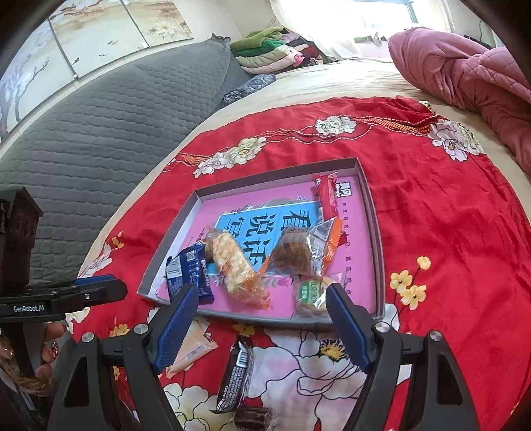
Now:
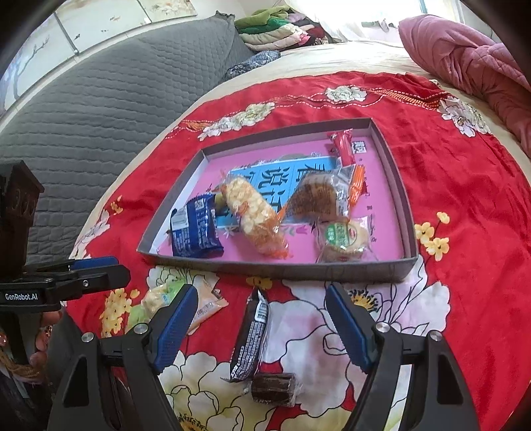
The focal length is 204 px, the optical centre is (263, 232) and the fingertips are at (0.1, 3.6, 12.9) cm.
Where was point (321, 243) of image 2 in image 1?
[297, 298]
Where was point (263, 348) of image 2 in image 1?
[245, 386]
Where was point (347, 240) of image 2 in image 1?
[319, 298]
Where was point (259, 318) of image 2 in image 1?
[240, 364]
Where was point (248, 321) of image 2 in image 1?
[231, 366]
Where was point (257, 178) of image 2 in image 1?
[245, 225]
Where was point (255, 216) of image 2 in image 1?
[236, 276]
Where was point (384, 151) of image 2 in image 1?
[367, 196]
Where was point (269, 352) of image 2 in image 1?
[251, 389]
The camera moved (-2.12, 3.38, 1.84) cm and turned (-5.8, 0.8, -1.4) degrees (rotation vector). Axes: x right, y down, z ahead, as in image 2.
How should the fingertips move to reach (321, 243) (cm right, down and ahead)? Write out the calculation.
Same point in image 1: (297, 298)
Lens distortion: too large to triangulate
Depth ~ 16.0 cm
Right of the camera ~ 4.7 cm
Down from the camera ~ 0.9 cm
Offset = (right, down, depth) - fingertips = (4.7, 0.9, 16.0) - (0.1, 3.6, 12.9) = (4.6, -2.7, 3.1) cm
Between the fingers? no
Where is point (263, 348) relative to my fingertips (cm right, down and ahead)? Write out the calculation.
Same point in image 1: (245, 386)
Lens distortion: too large to triangulate
Depth ~ 13.7 cm
Right of the camera ~ 0.0 cm
Down from the camera ~ 8.8 cm
Offset = (right, down, depth) - fingertips = (0.0, 8.8, 13.7) - (0.1, 3.6, 12.9) = (-0.1, 5.2, 0.8) cm
Between the fingers? no
